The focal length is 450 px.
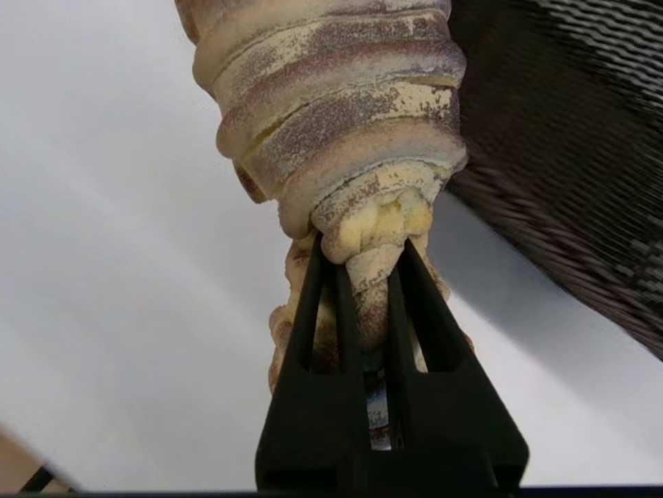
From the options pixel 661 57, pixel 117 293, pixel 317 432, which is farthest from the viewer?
pixel 661 57

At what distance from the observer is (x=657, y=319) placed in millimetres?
221

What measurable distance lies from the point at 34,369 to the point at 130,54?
0.659 feet

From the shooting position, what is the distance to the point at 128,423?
264 mm

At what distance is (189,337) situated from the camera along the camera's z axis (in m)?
0.28

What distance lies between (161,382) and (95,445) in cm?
5.1

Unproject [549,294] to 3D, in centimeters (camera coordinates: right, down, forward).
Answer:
(15.9, 3.4, 32.3)

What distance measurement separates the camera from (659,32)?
0.938 feet

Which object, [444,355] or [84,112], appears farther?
[84,112]

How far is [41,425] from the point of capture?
0.838ft

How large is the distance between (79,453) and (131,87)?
224mm

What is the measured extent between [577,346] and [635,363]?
0.169 feet

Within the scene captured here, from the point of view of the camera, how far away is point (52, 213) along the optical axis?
0.27 m

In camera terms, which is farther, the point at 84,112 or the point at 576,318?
the point at 576,318

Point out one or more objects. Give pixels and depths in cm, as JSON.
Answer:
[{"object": "long bread", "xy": [338, 118], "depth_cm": 9.6}]

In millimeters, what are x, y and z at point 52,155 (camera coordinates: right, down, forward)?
(-170, -57, 269)

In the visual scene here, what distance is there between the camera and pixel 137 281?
0.893ft

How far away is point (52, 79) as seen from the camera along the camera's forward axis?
27.3 centimetres
